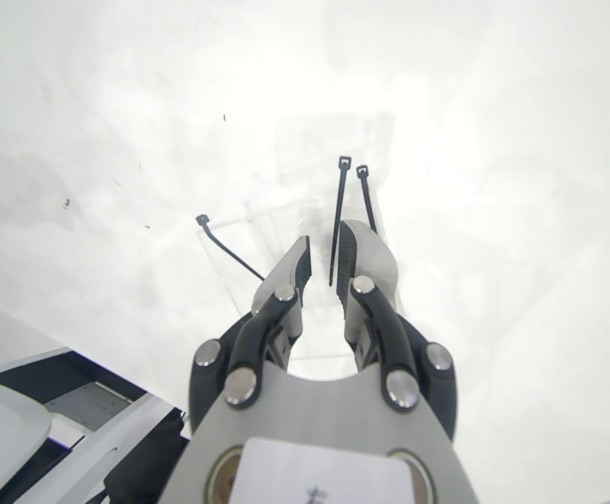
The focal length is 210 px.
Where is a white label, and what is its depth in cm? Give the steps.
Position in the image: (276, 471)
Edge pixels: (238, 470), (409, 470)
Span in pixels = 409 − 238 = 171 px
True span ≈ 3.6 cm
Distance = focal length × true span ÷ span in pixels = 210 × 3.6 ÷ 171 = 4.4 cm
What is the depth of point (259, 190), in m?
0.142
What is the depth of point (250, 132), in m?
0.129
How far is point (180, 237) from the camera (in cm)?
16.8
